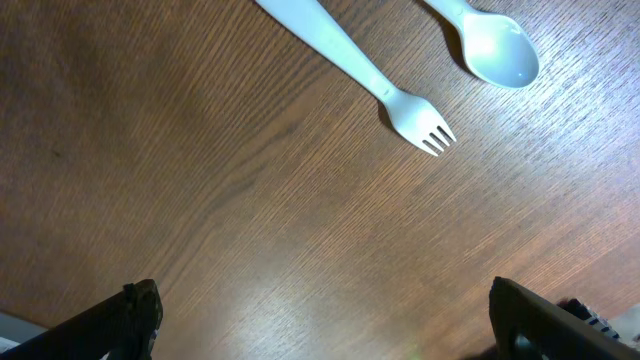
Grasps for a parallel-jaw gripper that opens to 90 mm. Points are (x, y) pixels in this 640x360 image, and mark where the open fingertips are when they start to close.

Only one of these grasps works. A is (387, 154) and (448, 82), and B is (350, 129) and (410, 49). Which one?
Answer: A

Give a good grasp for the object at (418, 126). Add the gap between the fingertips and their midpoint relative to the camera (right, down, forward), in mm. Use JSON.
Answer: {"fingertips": [[387, 144], [438, 86]], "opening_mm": 48, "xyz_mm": [61, -40, 210]}

